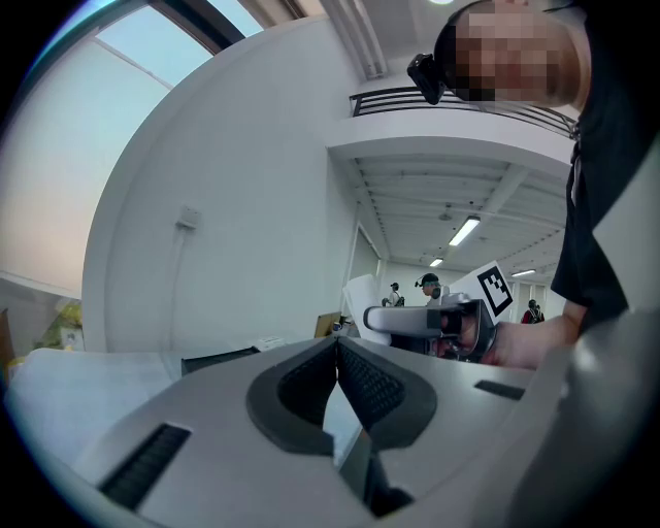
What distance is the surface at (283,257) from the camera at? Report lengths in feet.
roughly 3.6 feet
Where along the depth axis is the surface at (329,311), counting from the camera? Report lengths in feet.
roughly 6.5 feet
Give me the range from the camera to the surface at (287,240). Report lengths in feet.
roughly 3.6 feet
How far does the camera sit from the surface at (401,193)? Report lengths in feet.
roughly 7.2 feet
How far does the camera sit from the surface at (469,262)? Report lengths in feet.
roughly 13.5 feet
